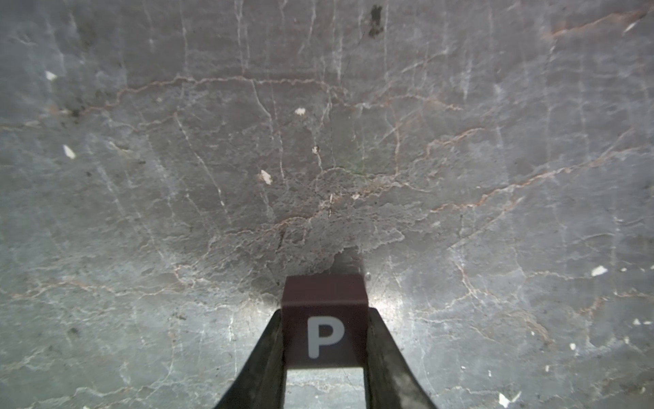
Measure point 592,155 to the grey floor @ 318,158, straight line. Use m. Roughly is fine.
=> 0.11 metres.
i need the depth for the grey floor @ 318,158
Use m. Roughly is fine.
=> 0.09 metres.
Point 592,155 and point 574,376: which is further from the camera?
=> Point 574,376.
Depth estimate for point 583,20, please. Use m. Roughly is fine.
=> 0.08 metres.
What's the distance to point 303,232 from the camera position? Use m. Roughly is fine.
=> 0.09 metres.
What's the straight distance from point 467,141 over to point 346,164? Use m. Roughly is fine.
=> 0.05 metres.
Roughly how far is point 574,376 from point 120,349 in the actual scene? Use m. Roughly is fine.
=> 0.22 metres.
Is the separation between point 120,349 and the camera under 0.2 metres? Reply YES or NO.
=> YES.
